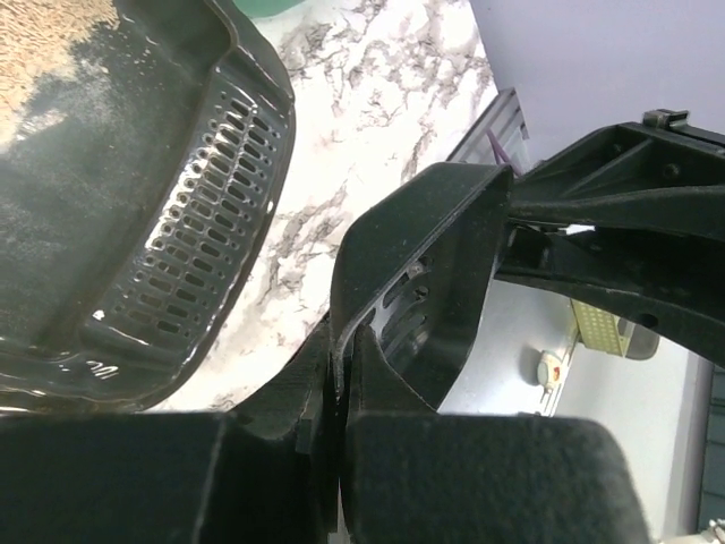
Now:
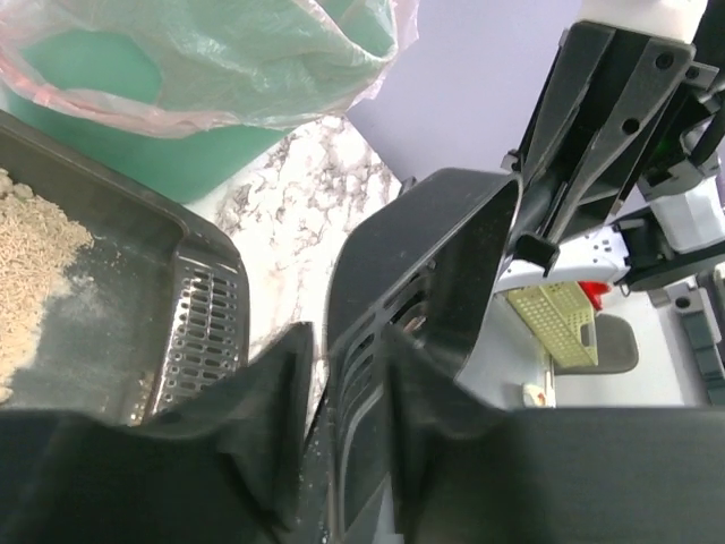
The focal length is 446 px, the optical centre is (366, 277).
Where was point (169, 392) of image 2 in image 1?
[161, 240]
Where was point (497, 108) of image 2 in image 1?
[654, 29]
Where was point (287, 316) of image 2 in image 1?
[326, 198]
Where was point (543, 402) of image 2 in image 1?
[556, 377]
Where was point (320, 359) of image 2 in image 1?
hidden
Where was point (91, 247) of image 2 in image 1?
[113, 29]
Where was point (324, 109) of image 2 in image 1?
out of view
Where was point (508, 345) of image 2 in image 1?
[543, 307]
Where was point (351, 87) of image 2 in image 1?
out of view
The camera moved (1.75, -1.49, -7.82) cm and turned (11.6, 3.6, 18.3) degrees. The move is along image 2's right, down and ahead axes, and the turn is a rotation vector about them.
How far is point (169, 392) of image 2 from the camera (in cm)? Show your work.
In image 1: (161, 240)
Lens distortion: small
Corrected for the turn = (161, 240) rotated by (-11.6, -3.6, -18.3) degrees = (135, 404)
Disparity in x = 135 − 169 = -34 px
Pixels from centre = 135 − 366 = -231 px
Depth = (focal length × move right − pixels from centre × move ahead) / disparity = (446 × 1.75 − (-231) × (-7.82)) / (-34) = (780.5 − 1806.42) / (-34) = -1025.92 / (-34) = 30.2 cm
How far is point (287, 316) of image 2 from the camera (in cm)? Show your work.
In image 1: (326, 198)
Lens distortion: small
Corrected for the turn = (326, 198) rotated by (-11.6, -3.6, -18.3) degrees = (290, 308)
Disparity in y = 308 − 316 = -8 px, too small to triangulate
Depth by eye ≈ 51.1 cm
